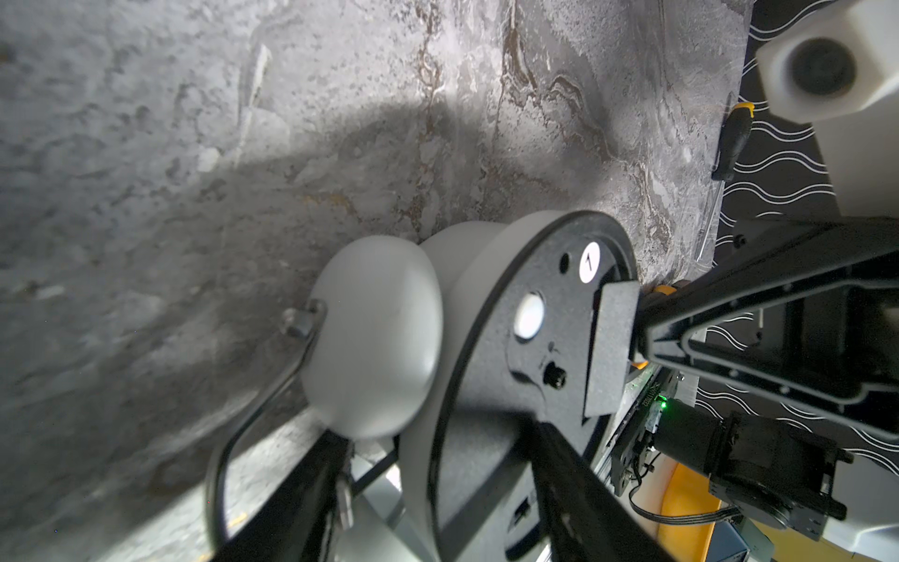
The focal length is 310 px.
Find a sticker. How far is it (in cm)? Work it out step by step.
Position in the image: (591, 252)
Edge pixels: (586, 282), (592, 242)
Span in the image = √((592 − 586)² + (282 − 242)²) = 40 px
Physical span ≈ 1.2 cm
Depth = focal length × physical span / span in the image = 310 × 1.2 / 40 = 9.3 cm
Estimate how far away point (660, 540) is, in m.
0.390
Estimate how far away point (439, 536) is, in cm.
7.3
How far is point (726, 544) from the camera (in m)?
0.333
